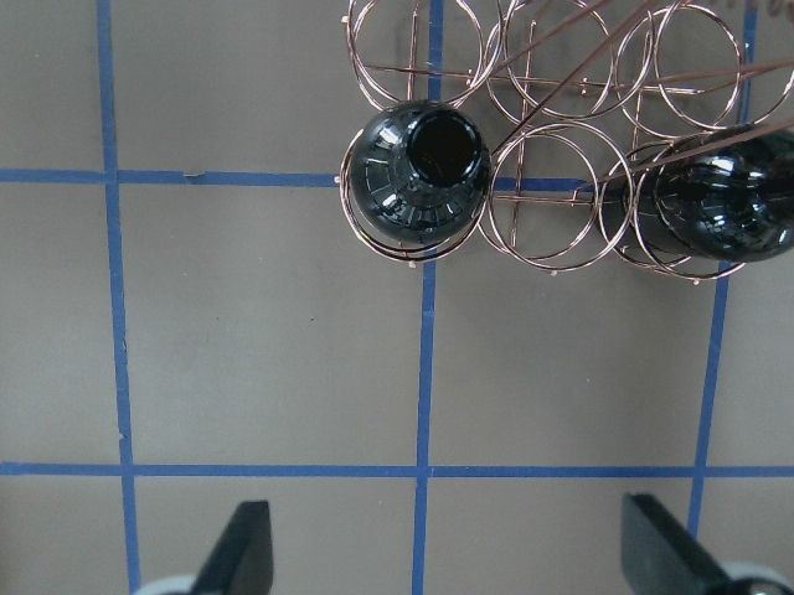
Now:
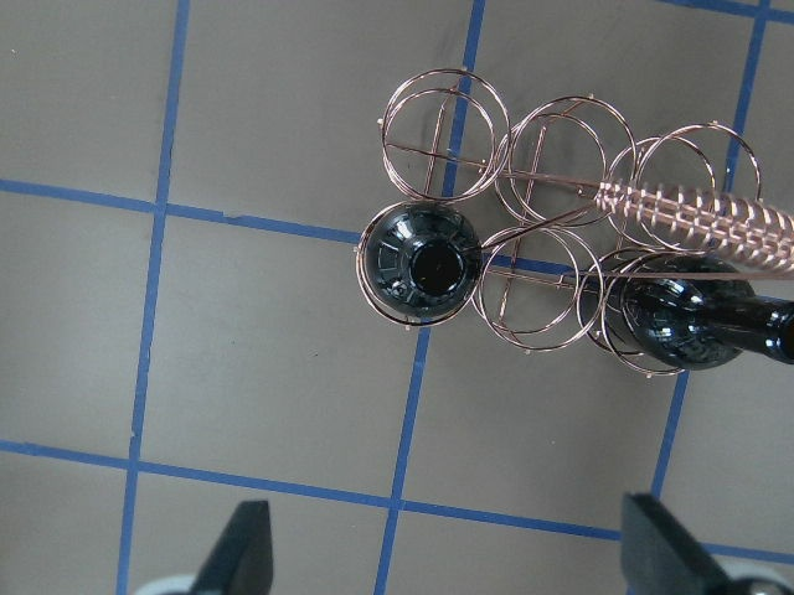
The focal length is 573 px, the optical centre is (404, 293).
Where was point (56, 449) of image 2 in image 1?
[39, 464]
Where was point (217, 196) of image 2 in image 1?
[173, 154]
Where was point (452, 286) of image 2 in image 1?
[464, 171]
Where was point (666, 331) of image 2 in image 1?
[719, 219]
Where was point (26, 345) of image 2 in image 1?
out of view
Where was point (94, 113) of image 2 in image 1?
[18, 77]
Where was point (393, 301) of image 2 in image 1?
[392, 227]
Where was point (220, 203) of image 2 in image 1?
[177, 162]
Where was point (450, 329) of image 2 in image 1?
[458, 270]
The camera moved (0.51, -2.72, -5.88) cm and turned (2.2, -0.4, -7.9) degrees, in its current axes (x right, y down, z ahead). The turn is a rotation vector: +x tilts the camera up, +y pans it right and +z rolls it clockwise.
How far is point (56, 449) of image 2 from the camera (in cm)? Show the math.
In image 1: (39, 464)
Lens distortion: small
With the camera's turn undone = (39, 464) rotated by (-2.2, 0.4, 7.9) degrees = (19, 435)
Shift in x = 19 - 56 = -37 px
Pixels from centre = 19 - 404 = -385 px
Depth = (focal length * move right - pixels from centre * move ahead) / shift = (573 * 0.51 - (-385) * (-5.88)) / (-37) = (292.23 - 2263.8) / (-37) = -1971.57 / (-37) = 53.3 cm
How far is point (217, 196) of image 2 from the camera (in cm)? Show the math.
In image 1: (173, 154)
Lens distortion: small
With the camera's turn undone = (173, 154) rotated by (-2.2, 0.4, 7.9) degrees = (199, 148)
Shift in y = 148 - 196 = -48 px
Pixels from centre = 148 - 293 = -145 px
Depth = (focal length * move down - pixels from centre * move ahead) / shift = (573 * (-2.72) - (-145) * (-5.88)) / (-48) = (-1558.56 - 852.6) / (-48) = -2411.16 / (-48) = 50.2 cm
